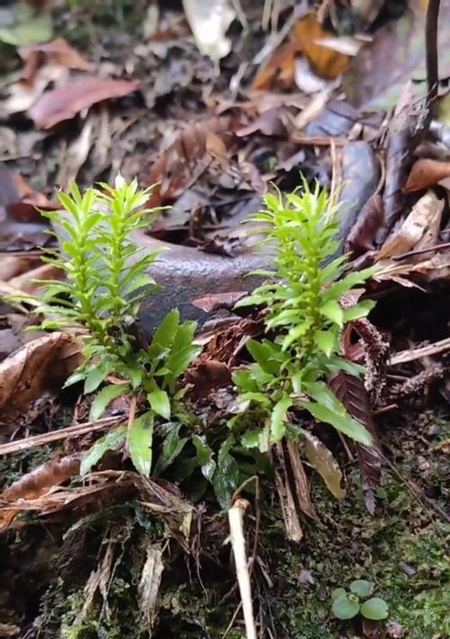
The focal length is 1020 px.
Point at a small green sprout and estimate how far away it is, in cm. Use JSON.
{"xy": [299, 323], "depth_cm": 29.2}
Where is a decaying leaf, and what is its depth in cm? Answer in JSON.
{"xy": [363, 414], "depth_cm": 34.2}
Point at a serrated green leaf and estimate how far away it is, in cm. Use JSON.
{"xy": [226, 474], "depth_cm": 32.3}
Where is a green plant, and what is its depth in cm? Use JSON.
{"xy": [114, 314], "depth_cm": 30.6}
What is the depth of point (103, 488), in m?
0.32
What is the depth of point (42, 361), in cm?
37.0
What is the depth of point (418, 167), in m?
0.41
